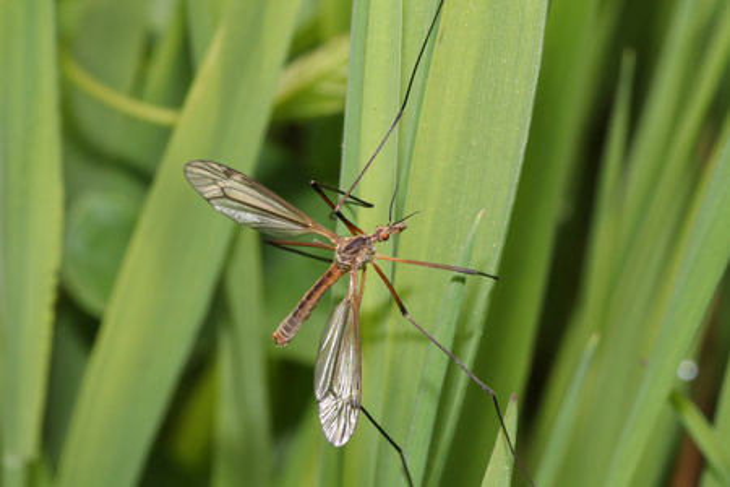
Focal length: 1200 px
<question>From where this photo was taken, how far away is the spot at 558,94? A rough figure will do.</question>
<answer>11 cm from the camera.</answer>
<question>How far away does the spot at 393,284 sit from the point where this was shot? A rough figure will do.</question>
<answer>It's roughly 10 cm from the lens.</answer>
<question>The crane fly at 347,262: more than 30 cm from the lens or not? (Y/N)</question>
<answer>N.</answer>
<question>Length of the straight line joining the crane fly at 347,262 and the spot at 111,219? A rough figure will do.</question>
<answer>My estimate is 3 cm.</answer>
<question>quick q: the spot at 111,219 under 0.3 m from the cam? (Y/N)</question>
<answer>Y.</answer>
